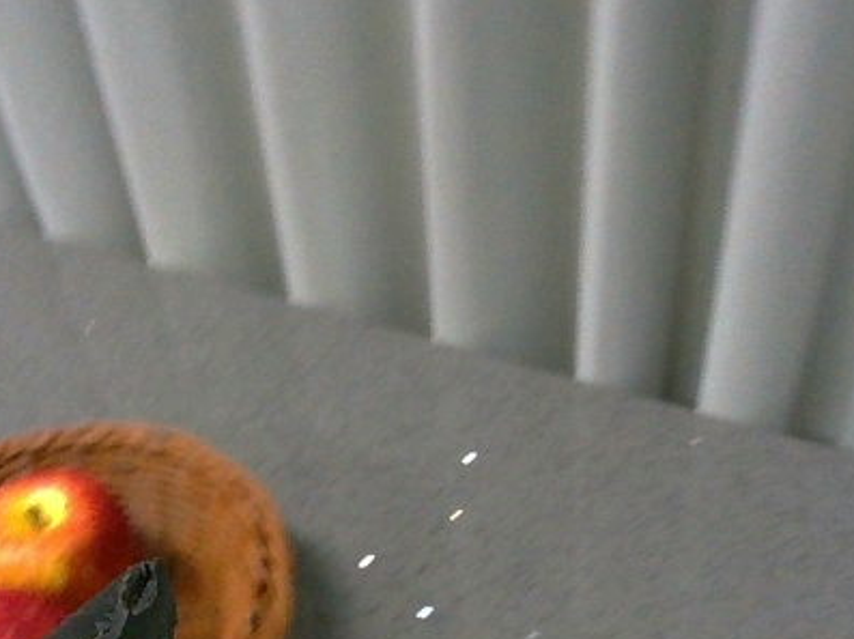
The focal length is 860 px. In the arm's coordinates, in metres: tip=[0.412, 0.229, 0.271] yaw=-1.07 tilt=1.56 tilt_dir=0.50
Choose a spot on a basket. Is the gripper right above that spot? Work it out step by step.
Basket: at (198, 510)
Going straight down, the gripper lands: below the picture
Offset right in the picture ≈ -0.131 m
Offset up in the picture ≈ 0.238 m
Picture right, in the arm's axes = (cos(yaw), sin(yaw)) = (cos(-1.07), sin(-1.07)) = (0.480, -0.877)
Picture up, in the arm's axes = (-sin(yaw), cos(yaw)) = (0.877, 0.480)
Move = offset right × picture right + offset up × picture up = -0.131 × (0.480, -0.877) + 0.238 × (0.877, 0.480) = (0.146, 0.229) m
Target = tip + move = (0.412, 0.229) + (0.146, 0.229) = (0.558, 0.458) m
Distance to move = √(0.146² + 0.229²) = 0.272 m
Lined up (within 0.02 m)? 0.272 ≥ 0.02, so no
